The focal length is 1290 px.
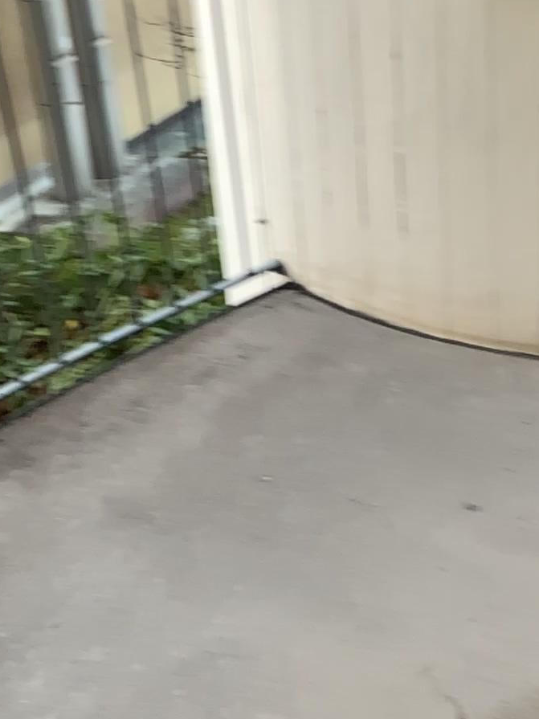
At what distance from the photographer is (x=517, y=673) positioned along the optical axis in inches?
84.1

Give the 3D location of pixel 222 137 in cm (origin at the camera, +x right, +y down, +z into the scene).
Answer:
(-13, -60, 348)

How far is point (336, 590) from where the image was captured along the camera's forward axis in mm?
2371

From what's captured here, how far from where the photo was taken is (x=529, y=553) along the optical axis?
7.96 ft

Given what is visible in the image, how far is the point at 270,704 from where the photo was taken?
212cm

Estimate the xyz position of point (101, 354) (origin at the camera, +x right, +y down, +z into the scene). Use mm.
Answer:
(-426, -12, 3264)

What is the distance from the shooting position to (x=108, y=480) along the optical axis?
275 centimetres

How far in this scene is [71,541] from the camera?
2568 millimetres

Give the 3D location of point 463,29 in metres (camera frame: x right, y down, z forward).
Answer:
(0.43, -0.73, 2.86)

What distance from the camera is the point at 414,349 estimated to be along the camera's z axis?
126 inches

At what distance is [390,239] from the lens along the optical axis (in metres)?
3.21

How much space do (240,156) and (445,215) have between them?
691 millimetres

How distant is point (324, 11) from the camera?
3.06m
